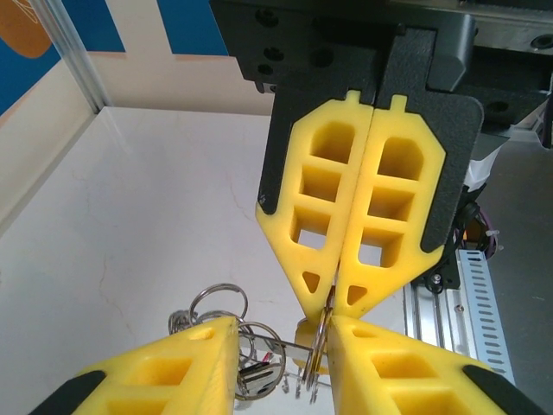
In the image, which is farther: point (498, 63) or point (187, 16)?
point (187, 16)

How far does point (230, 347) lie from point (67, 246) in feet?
2.040

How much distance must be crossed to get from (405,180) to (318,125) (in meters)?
0.026

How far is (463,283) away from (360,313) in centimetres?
49.8

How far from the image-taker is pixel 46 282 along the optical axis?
1.808ft

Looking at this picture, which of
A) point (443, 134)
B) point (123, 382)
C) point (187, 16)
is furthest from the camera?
point (187, 16)

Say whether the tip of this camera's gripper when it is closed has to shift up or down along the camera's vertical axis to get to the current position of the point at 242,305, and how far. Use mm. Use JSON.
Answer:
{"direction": "down", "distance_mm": 113}

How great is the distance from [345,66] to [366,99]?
11 mm

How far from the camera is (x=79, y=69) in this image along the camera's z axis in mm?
785

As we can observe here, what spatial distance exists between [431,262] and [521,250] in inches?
22.73

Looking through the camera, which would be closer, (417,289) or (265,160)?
(265,160)

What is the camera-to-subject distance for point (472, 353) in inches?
17.69

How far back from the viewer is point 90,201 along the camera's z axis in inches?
25.83

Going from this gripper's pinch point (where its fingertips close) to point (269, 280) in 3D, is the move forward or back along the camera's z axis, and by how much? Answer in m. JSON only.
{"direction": "forward", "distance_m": 0.438}

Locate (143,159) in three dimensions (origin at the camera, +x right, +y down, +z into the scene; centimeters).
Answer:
(-28.3, -10.1, 72.1)

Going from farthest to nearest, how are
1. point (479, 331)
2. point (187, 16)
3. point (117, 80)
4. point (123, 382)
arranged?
point (117, 80) → point (187, 16) → point (479, 331) → point (123, 382)

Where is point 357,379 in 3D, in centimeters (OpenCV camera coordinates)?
(1.5, 3.1, 6.1)

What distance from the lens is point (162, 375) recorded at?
73 millimetres

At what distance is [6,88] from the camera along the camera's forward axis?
2.084 feet

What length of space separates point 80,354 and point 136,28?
62.9 centimetres

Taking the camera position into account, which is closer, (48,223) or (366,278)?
(366,278)

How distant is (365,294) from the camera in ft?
0.304

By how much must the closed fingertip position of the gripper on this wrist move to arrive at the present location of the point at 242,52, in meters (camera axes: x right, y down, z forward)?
(-0.013, -0.084, 0.014)

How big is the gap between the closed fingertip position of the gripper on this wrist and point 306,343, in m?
0.015

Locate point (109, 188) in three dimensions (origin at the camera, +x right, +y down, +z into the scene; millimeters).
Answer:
(-335, -38, 676)

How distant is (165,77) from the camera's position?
789 millimetres

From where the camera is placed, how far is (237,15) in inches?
3.67
